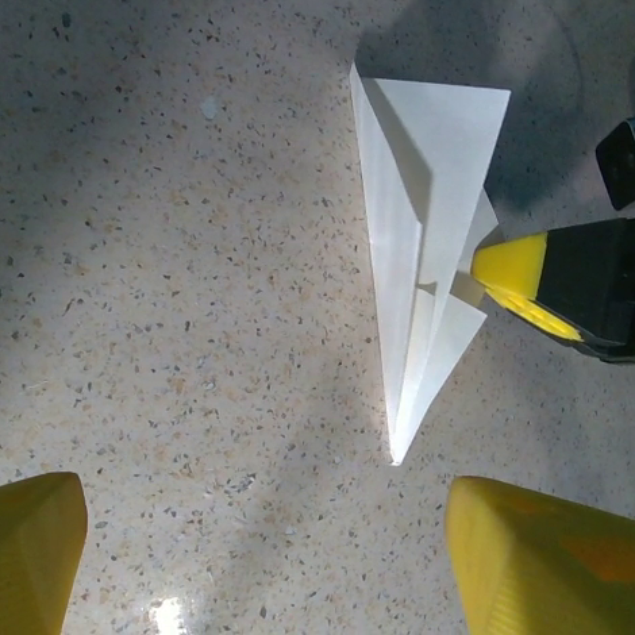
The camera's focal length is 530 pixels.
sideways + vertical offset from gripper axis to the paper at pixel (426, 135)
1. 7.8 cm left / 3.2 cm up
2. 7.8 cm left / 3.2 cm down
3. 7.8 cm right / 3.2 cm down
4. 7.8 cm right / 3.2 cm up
4. 7.8 cm right / 3.2 cm up
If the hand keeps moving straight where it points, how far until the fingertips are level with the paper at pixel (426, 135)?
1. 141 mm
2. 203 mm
2. 203 mm
